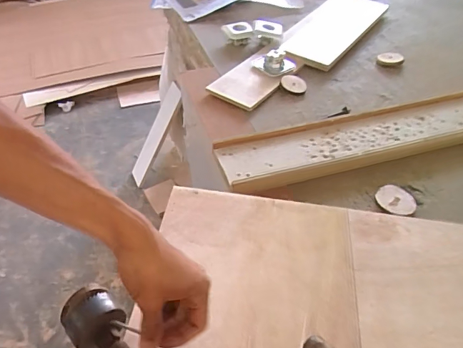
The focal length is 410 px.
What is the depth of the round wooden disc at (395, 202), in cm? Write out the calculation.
Edge pixels: (376, 191), (415, 210)
True size ≈ 7.0 cm
Size in pixels = √((415 - 376)² + (210 - 191)²) = 43 px
Distance = focal length · true size / size in pixels = 410 · 7.0 / 43 = 66.7 cm
